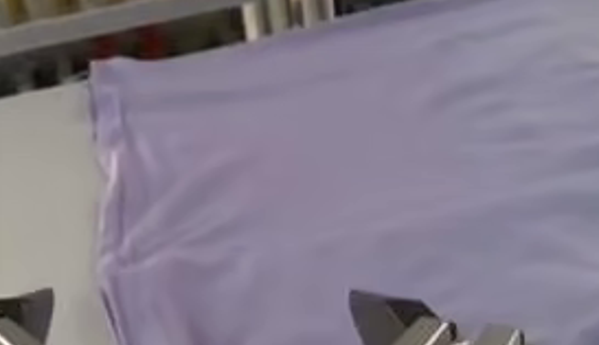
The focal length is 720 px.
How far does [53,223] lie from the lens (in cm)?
37.5

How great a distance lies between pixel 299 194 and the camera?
0.38 meters

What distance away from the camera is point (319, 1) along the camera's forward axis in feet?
3.34

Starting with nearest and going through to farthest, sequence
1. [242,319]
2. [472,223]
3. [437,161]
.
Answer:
[242,319] → [472,223] → [437,161]

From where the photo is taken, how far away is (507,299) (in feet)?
0.97

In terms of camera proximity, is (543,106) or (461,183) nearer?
(461,183)

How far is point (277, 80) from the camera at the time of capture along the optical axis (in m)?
0.51

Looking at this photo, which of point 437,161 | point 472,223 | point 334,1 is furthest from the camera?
point 334,1

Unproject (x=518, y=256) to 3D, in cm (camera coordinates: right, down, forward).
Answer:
(8.8, 3.4, 32.2)

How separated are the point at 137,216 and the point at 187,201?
0.03m

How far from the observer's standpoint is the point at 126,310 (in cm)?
30.5

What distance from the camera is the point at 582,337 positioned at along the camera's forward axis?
0.901 ft

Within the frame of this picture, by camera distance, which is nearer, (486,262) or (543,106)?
(486,262)

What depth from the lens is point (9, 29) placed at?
986 millimetres

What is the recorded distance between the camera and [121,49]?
122.8cm

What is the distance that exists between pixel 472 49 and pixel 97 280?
31.8cm

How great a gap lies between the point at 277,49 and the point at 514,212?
0.26 meters

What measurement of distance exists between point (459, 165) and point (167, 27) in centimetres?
98.9

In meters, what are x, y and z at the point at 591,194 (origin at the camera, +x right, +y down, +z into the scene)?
(0.130, 0.009, 0.359)

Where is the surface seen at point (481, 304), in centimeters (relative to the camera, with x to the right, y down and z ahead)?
(6.7, 5.0, 29.6)

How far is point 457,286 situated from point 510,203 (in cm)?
7.0

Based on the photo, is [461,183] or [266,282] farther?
[461,183]

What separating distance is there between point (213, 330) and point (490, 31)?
35.0 centimetres
